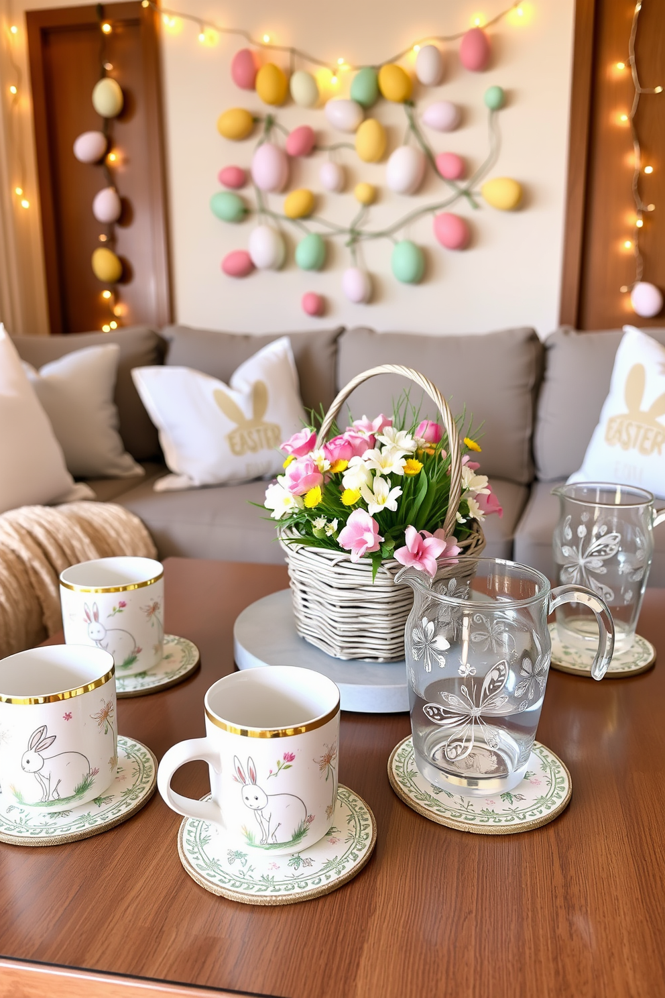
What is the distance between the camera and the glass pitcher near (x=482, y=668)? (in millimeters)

783 mm

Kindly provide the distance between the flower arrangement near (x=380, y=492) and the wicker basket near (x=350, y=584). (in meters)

0.082 m

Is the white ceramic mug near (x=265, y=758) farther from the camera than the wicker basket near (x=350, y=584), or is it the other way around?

the wicker basket

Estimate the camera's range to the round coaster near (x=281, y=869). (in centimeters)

72.9 cm

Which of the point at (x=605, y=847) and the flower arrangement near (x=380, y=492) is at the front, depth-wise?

the point at (x=605, y=847)

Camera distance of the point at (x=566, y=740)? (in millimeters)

888 mm

